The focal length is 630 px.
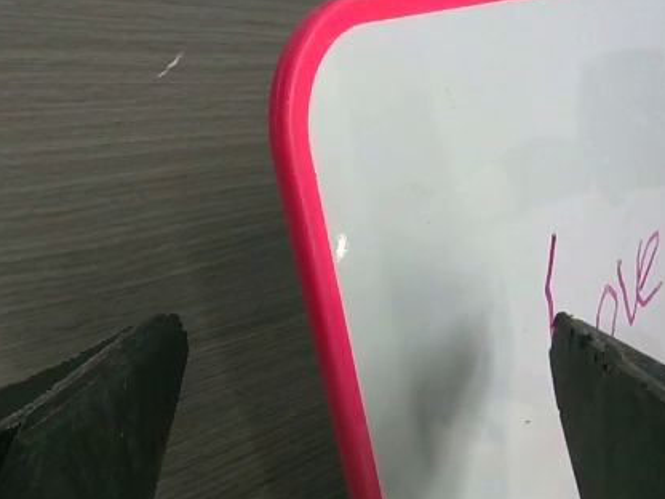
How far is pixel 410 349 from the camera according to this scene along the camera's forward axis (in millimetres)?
139

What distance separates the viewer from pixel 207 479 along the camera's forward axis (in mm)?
244

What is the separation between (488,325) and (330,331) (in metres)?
0.06

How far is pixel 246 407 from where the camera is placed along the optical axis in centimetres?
26.5

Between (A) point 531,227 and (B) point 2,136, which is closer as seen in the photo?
(A) point 531,227

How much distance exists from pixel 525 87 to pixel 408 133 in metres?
0.05

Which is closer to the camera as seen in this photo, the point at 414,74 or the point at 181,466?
the point at 414,74

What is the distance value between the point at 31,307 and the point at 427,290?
0.17 metres

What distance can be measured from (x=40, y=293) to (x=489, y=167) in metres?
0.18

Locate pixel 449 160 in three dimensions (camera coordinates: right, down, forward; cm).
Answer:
(2.7, -2.0, 14.3)

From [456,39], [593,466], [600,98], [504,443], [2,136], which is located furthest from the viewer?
[2,136]

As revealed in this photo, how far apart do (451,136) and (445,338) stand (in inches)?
1.87

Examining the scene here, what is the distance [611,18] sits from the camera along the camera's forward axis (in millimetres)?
195

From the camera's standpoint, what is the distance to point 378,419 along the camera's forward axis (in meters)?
0.13

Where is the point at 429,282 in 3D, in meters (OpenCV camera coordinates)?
(0.022, 0.008, 0.142)

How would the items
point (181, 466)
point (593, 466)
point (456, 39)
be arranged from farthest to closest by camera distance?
point (181, 466) → point (456, 39) → point (593, 466)

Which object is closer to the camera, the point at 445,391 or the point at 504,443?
the point at 445,391

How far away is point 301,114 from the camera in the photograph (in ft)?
0.36

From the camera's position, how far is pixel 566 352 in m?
0.13

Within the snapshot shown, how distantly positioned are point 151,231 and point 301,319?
78mm

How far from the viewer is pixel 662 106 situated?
238mm

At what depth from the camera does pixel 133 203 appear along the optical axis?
0.28 meters

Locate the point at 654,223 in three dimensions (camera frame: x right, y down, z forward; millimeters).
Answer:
(130, -11, 242)
